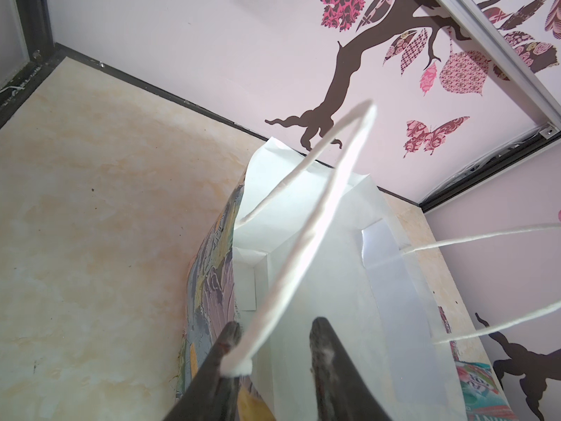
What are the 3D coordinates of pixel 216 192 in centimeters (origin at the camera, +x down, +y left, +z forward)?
(-3.4, 12.5, 45.6)

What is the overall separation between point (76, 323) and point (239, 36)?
511 millimetres

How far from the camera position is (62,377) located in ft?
0.81

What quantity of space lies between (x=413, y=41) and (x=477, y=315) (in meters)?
0.77

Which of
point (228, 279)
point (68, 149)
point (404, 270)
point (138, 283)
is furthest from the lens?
point (68, 149)

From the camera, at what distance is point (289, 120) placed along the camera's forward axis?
62.3 cm

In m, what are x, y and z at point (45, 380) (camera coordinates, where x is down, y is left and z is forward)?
(0.160, 0.239, 0.238)

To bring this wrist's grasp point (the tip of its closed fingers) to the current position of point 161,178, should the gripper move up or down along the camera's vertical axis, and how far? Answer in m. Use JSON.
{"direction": "up", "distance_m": 0.101}

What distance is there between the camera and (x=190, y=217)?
403 millimetres

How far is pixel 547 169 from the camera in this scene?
69.3 centimetres

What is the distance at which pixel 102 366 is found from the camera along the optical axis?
265 mm

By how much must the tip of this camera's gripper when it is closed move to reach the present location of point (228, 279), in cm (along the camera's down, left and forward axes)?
(-1.3, 2.5, 3.0)

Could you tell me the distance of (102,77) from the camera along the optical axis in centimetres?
43.5

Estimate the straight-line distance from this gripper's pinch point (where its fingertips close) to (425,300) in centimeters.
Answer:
14.9

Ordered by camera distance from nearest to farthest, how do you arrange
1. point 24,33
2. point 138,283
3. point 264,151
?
point 264,151, point 138,283, point 24,33

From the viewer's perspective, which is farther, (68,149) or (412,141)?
(412,141)

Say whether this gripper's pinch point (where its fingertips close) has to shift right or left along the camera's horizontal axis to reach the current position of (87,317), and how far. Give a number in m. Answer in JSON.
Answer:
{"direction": "left", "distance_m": 0.225}

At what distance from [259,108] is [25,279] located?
1.673 ft

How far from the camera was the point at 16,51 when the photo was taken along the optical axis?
0.39 meters

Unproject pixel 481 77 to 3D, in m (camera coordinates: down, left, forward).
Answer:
(-0.307, -0.492, 0.575)

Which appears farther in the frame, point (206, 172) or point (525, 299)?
point (525, 299)

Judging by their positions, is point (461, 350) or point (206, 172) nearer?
point (206, 172)

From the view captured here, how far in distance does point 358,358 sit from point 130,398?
0.831 ft

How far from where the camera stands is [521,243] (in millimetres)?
704

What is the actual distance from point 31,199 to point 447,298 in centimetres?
94.4

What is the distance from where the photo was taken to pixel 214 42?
0.46 metres

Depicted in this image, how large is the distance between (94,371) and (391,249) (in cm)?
33.5
